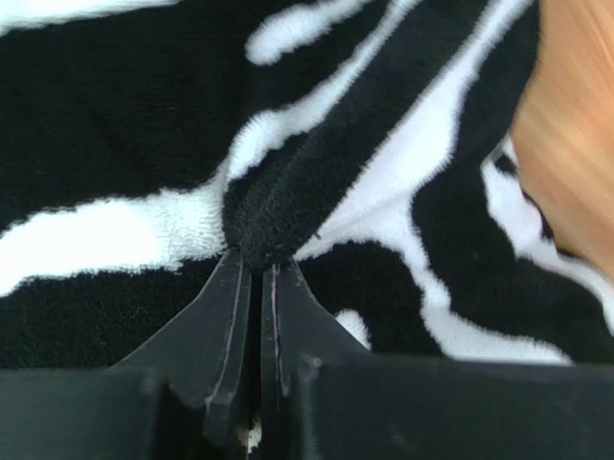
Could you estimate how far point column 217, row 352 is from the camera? About 82 mm.
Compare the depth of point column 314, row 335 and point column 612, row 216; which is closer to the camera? Point column 314, row 335.
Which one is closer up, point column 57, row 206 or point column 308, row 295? Point column 308, row 295.
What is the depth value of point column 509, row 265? About 333 mm.
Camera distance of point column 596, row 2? About 337 mm.
